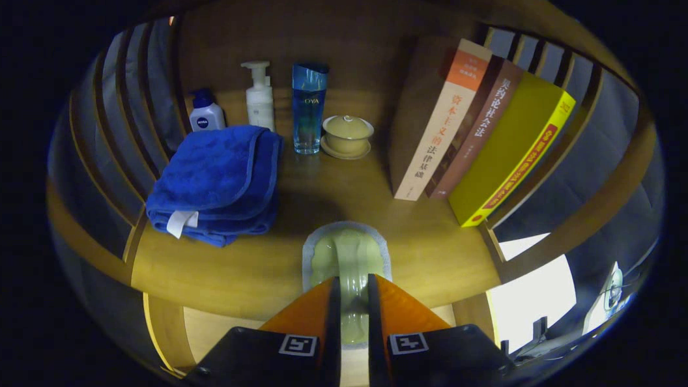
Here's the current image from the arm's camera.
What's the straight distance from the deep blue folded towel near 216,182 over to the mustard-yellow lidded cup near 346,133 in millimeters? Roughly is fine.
approx. 196 mm

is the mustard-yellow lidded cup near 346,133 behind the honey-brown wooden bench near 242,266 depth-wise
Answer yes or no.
yes

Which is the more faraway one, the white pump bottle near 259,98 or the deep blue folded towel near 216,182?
the white pump bottle

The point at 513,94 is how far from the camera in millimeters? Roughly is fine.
approx. 160 mm

